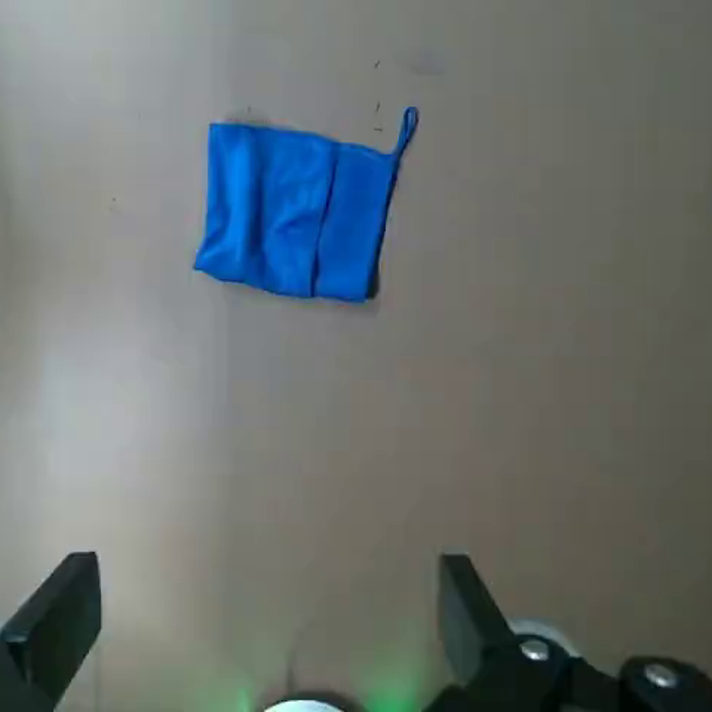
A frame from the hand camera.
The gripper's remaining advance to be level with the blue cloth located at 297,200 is 16 in.
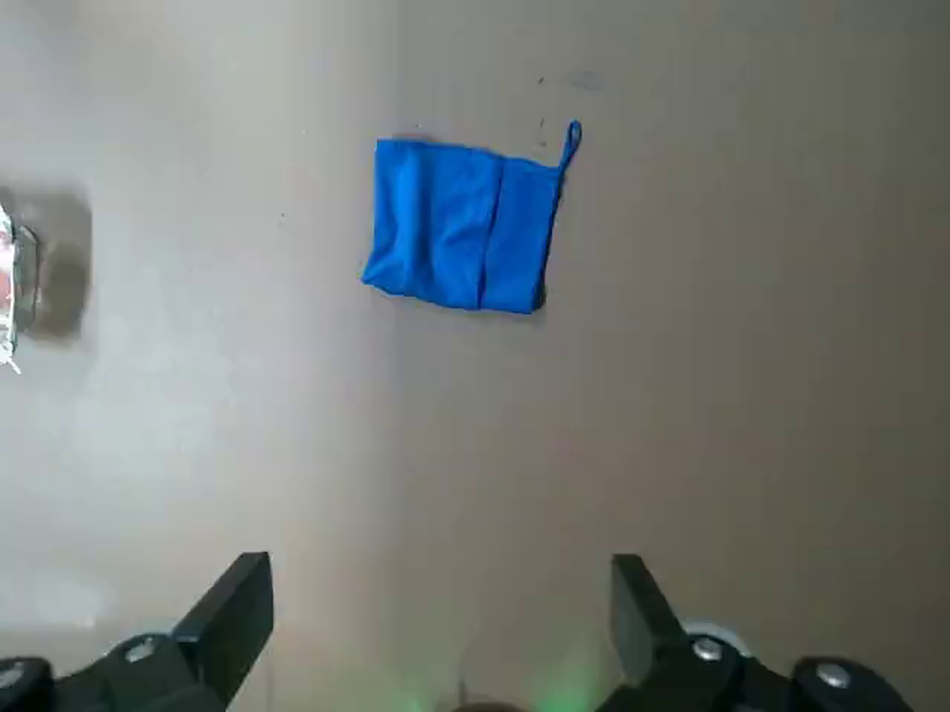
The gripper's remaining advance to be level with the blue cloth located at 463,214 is 16 in.
